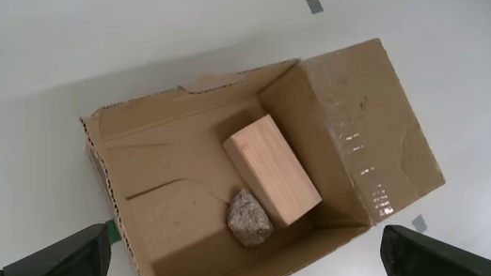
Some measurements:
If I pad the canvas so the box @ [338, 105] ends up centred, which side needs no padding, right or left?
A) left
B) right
A
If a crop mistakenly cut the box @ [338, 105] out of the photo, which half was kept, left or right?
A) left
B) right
A
